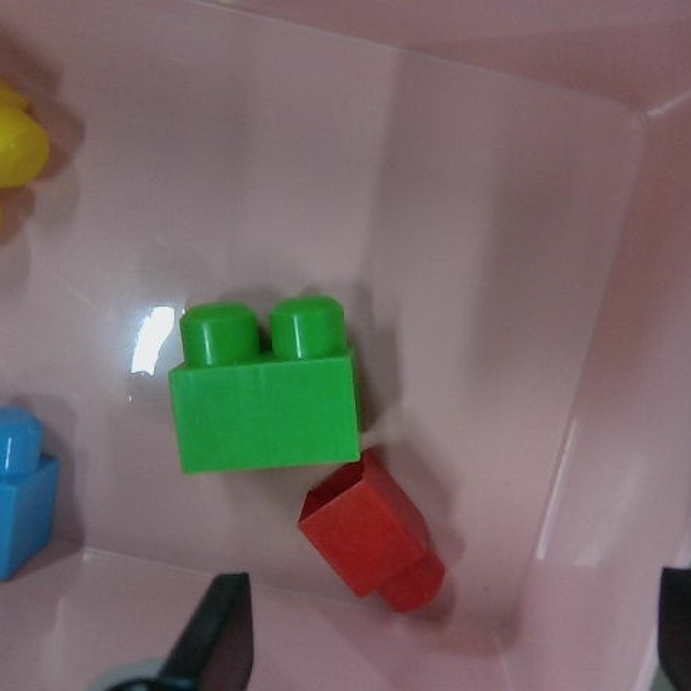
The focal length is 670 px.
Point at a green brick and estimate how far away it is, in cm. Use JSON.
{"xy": [252, 409], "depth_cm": 23.2}
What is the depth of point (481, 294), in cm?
26.0
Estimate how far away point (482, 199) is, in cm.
25.4
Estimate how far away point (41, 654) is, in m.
0.22
